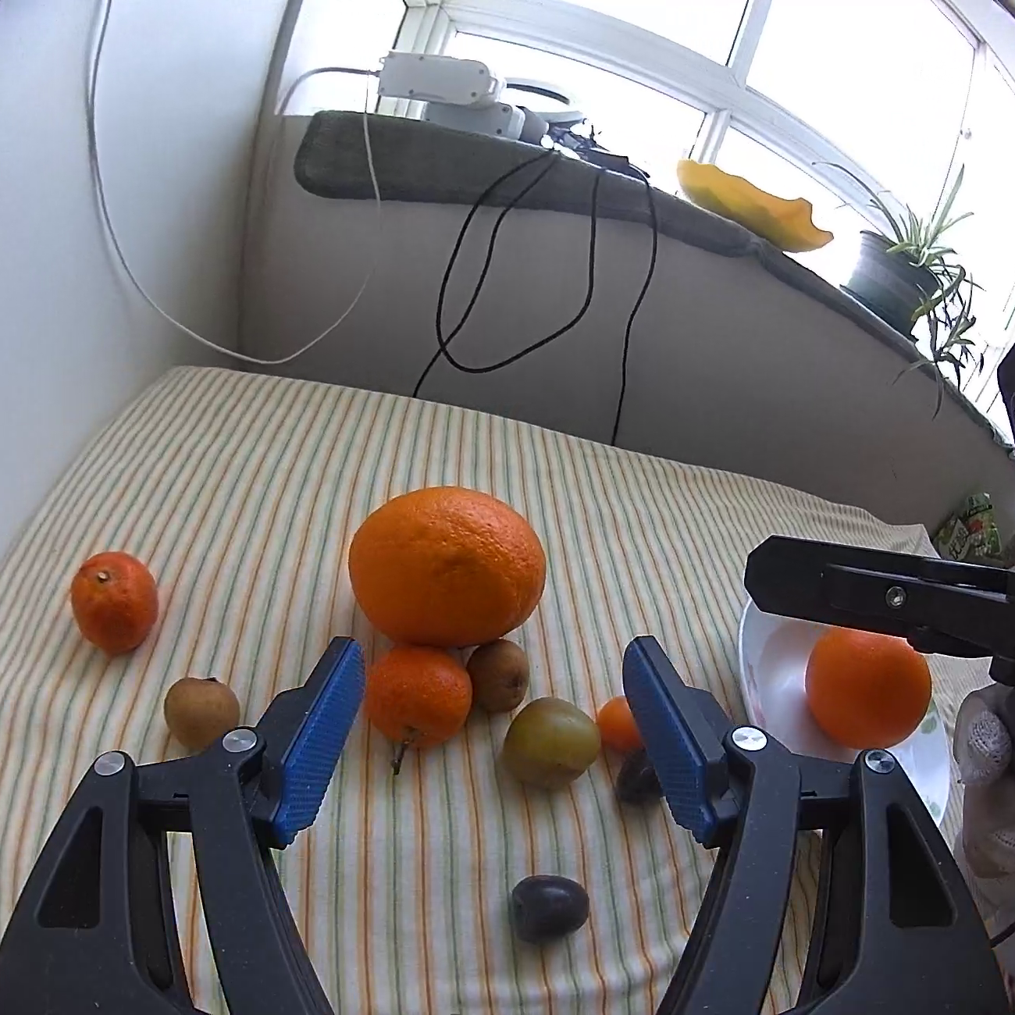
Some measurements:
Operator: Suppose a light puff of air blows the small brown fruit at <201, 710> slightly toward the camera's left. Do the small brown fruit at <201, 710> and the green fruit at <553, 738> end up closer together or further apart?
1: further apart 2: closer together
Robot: 1: further apart
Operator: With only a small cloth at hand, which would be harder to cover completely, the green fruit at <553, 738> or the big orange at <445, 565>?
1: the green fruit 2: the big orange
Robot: 2: the big orange
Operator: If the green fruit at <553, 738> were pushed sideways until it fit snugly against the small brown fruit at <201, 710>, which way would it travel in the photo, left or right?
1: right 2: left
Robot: 2: left
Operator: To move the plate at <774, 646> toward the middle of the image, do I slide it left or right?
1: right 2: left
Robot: 2: left
